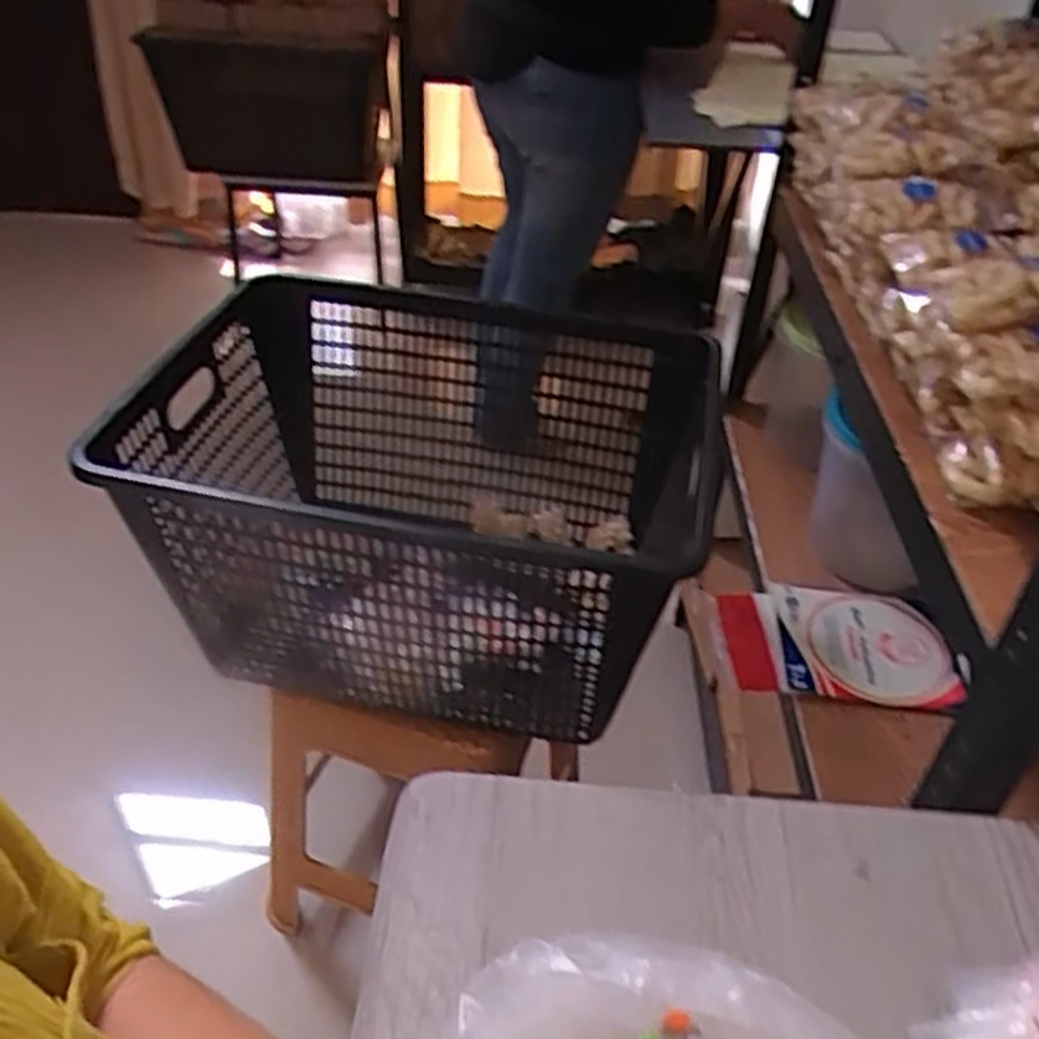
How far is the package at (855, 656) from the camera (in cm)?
108.9
